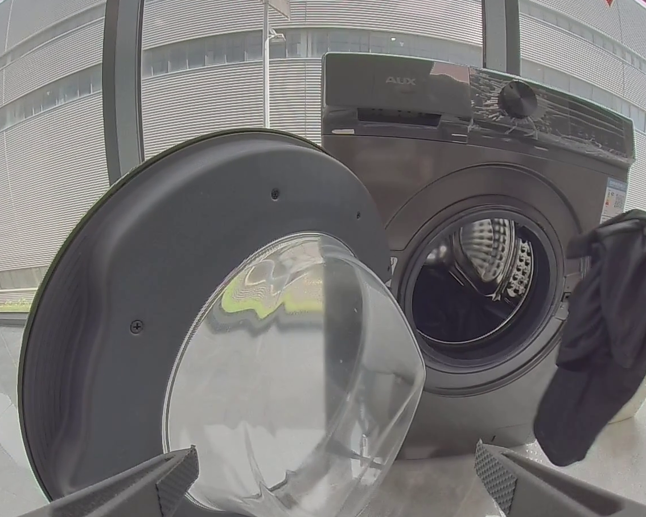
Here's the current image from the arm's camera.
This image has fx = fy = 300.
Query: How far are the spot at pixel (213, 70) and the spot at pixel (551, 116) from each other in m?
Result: 1.179 m
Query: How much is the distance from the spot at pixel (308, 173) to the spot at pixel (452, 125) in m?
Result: 0.284 m
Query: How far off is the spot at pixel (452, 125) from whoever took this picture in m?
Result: 0.398 m
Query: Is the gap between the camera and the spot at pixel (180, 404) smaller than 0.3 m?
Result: Yes
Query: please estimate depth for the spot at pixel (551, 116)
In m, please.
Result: 0.382 m
